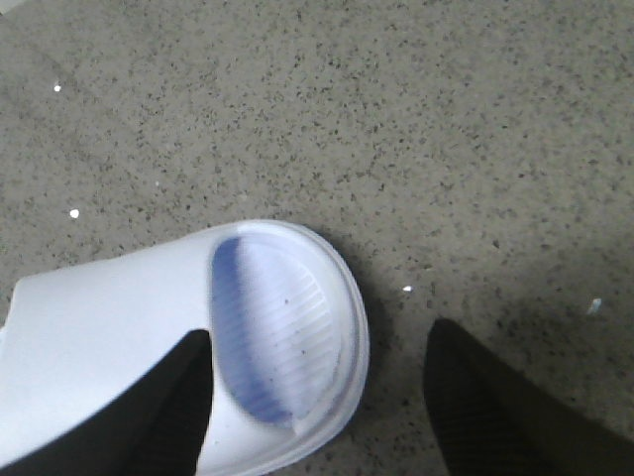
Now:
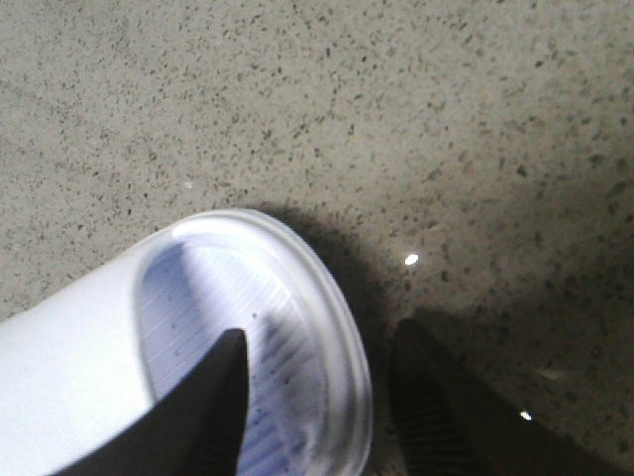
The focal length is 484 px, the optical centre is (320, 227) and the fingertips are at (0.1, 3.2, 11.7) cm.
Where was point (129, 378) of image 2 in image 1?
[198, 318]
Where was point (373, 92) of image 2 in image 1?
[403, 165]
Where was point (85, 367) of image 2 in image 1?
[165, 304]
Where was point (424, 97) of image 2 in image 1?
[439, 178]
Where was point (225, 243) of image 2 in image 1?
[277, 244]
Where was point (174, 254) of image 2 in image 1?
[230, 245]
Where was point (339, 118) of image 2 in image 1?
[374, 177]
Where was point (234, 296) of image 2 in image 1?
[273, 284]
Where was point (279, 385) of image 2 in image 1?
[297, 354]
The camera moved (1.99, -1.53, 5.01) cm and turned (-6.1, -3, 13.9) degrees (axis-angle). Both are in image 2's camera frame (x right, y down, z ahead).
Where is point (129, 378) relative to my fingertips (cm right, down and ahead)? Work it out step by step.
Same point in image 1: (198, 318)
Lens distortion: small
Without the rotation = (198, 318) rotated by (6.1, 3, -13.9) degrees = (245, 288)
Disparity in x = 245 − 129 = 116 px
Pixels from centre = 245 − 320 = -75 px
Depth = (focal length × move right − pixels from centre × move ahead) ÷ disparity = (484 × 1.99 − (-75) × 5.01) ÷ 116 = (963.16 − (-375.75)) ÷ 116 = 1338.91 ÷ 116 = 11.5 cm
Right of the camera = (x − centre x) × depth ÷ focal length = (129 − 320) × 11.5 ÷ 484 = -4.5 cm
Down from the camera = (y − centre y) × depth ÷ focal length = (378 − 227) × 11.5 ÷ 484 = 3.6 cm
From the fingertips = (right, down, depth) − fingertips = (-4.5, 3.6, 11.5) − (0.1, 3.2, 11.7) = (-4.6, 0.4, -0.2) cm
Between the fingers? maybe
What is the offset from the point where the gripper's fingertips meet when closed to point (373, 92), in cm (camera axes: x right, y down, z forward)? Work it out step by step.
Same point in image 1: (403, 165)
Lens distortion: small
Without the rotation = (403, 165) rotated by (6.1, 3, -13.9) degrees = (407, 89)
Disparity in x = 407 − 373 = 34 px
Pixels from centre = 407 − 320 = 87 px
Depth = (focal length × move right − pixels from centre × move ahead) ÷ disparity = (484 × 1.99 − 87 × 5.01) ÷ 34 = (963.16 − 435.87) ÷ 34 = 527.29 ÷ 34 = 15.5 cm
Right of the camera = (x − centre x) × depth ÷ focal length = (373 − 320) × 15.5 ÷ 484 = 1.7 cm
Down from the camera = (y − centre y) × depth ÷ focal length = (92 − 227) × 15.5 ÷ 484 = -4.3 cm
From the fingertips = (right, down, depth) − fingertips = (1.7, -4.3, 15.5) − (0.1, 3.2, 11.7) = (1.6, -7.5, 3.8) cm
Between the fingers? no
